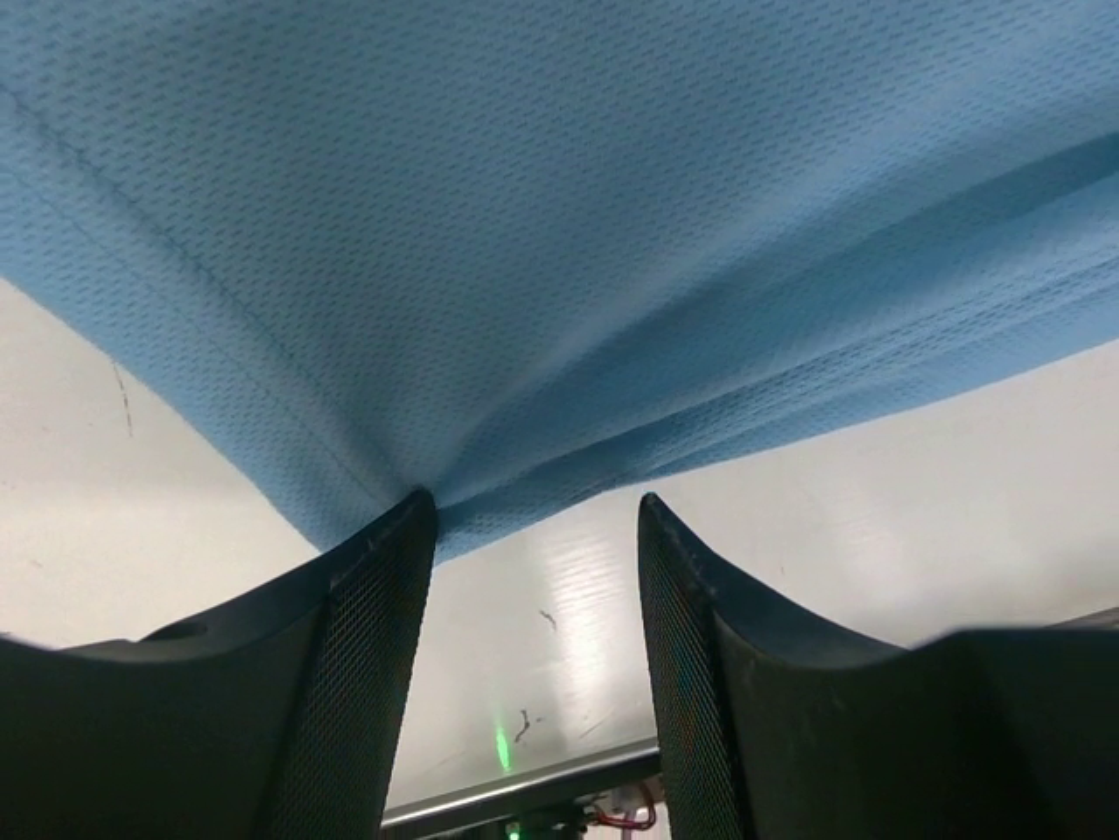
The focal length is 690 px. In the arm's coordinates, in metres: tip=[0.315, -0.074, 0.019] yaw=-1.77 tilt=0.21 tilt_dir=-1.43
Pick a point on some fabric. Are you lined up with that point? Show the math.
Fabric: pixel (518, 258)
Going straight down, the gripper lands at: (530, 498)
Error right in the image ≈ 0.000 m
Error up in the image ≈ 0.059 m
Image right, in the arm's axes = (cos(yaw), sin(yaw)) = (cos(-1.77), sin(-1.77)) = (-0.198, -0.980)
Image up, in the arm's axes = (-sin(yaw), cos(yaw)) = (0.980, -0.198)
Move = error right · image right + error up · image up = 0.000 · (-0.198, -0.980) + 0.059 · (0.980, -0.198) = (0.058, -0.012) m
Target = tip + move = (0.315, -0.074) + (0.058, -0.012) = (0.373, -0.086) m
Length of the move = √(0.058² + (-0.012)²) = 0.059 m
Lined up (within 0.02 m)? 0.059 ≥ 0.02, so no
